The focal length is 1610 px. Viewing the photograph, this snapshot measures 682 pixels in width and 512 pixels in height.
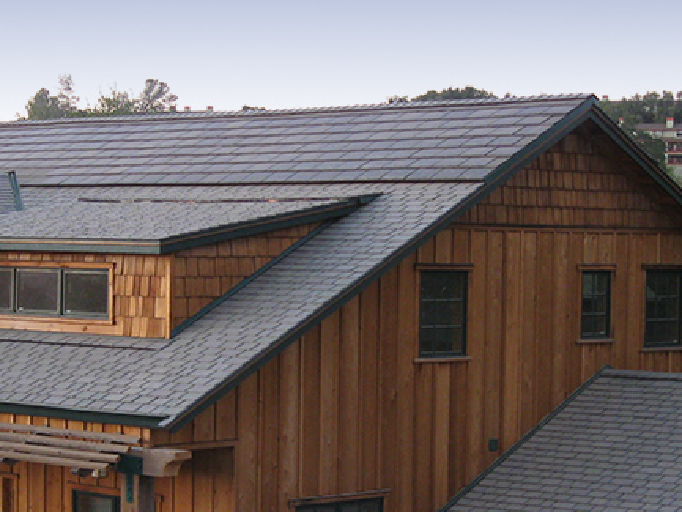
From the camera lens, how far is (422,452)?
16071mm

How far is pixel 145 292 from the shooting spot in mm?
15344

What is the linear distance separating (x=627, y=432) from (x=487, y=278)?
2150 millimetres

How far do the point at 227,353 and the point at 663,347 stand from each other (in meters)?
6.96

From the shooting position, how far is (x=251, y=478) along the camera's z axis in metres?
14.3

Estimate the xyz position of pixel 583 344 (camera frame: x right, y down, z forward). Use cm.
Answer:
(270, 99, 1812)

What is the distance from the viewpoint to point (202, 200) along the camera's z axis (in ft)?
61.1

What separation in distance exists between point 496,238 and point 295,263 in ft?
7.79

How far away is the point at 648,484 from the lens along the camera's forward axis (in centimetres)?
1563

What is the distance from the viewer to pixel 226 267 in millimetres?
15703

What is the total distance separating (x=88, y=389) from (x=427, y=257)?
3819 millimetres

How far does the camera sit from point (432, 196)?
54.7ft

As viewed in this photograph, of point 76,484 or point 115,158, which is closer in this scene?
point 76,484

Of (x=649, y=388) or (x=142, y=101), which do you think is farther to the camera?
(x=142, y=101)

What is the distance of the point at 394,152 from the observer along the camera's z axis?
18.0 metres

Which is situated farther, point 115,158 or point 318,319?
point 115,158

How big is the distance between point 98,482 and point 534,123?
619 centimetres

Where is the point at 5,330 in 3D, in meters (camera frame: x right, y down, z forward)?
(-3.48, 0.76, 16.61)

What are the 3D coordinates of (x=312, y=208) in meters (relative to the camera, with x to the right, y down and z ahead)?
(-0.29, -0.48, 16.44)

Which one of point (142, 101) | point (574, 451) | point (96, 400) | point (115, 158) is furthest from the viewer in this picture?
point (142, 101)

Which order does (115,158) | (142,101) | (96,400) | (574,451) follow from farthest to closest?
(142,101)
(115,158)
(574,451)
(96,400)

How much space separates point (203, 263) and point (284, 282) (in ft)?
2.62

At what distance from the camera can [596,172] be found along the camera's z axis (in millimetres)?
18449
